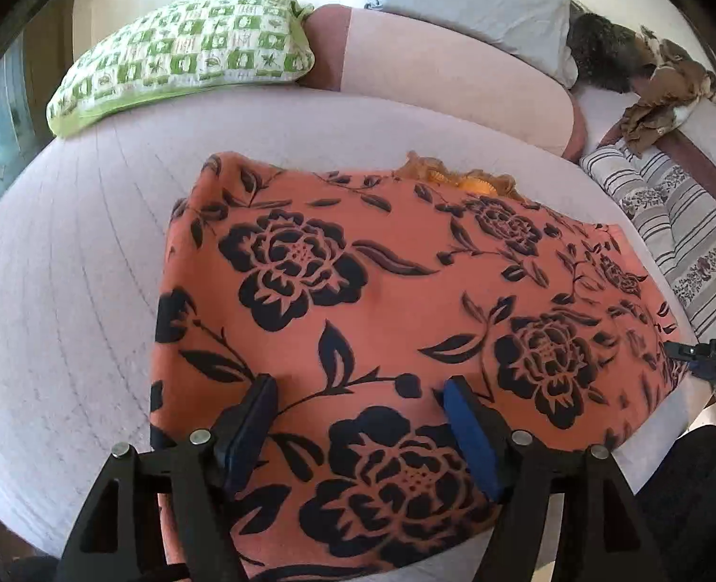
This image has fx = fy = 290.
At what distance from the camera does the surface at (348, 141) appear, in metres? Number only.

0.319

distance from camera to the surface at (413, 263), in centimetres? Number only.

16.5

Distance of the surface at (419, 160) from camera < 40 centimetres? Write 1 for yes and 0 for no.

1

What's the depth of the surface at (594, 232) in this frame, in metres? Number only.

0.274

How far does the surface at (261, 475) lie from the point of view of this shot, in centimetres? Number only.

8.6

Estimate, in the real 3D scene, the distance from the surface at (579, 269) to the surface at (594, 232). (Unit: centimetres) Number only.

12.8

